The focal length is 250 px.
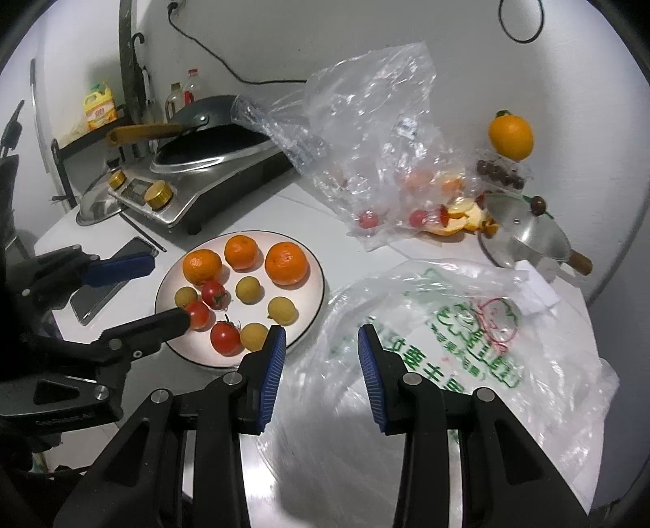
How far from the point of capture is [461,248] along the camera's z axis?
32.8cm

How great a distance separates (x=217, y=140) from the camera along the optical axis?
1.273 ft

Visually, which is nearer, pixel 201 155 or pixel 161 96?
pixel 201 155

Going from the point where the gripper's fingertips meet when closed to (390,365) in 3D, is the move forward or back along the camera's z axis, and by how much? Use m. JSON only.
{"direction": "back", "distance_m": 0.039}

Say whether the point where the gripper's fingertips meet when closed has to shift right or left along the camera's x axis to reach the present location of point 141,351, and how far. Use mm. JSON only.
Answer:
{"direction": "left", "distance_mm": 91}

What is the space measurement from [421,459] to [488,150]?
1.701 feet

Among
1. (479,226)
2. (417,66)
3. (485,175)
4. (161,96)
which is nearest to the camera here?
(417,66)

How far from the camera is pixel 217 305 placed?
0.232m

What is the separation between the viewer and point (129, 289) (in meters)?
0.263

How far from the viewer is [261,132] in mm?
398

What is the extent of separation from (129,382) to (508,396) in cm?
37.4

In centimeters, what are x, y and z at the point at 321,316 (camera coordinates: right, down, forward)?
(0.0, 4.9, 23.8)

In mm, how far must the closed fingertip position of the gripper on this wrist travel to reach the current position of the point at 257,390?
61

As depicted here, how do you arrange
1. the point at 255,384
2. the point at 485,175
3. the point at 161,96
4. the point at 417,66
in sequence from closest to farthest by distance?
1. the point at 255,384
2. the point at 417,66
3. the point at 485,175
4. the point at 161,96

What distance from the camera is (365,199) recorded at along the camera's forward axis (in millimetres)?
327

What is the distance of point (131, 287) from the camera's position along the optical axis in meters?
0.266

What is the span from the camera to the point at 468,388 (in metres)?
0.182

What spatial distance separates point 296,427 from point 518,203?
16.37 inches

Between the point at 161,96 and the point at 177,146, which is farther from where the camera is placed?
the point at 161,96

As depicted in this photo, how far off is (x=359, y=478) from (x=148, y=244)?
0.392 metres

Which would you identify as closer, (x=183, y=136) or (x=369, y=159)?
(x=369, y=159)

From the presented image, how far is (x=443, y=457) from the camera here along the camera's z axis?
45mm

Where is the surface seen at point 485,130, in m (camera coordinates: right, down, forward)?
(0.369, -0.303, 0.412)

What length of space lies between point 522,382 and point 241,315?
0.296 meters

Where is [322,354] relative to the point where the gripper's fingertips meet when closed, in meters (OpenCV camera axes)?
(0.000, 0.033, 0.056)

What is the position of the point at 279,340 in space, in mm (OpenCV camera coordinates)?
(-18, 32, 103)

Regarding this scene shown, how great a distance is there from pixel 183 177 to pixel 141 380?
286mm
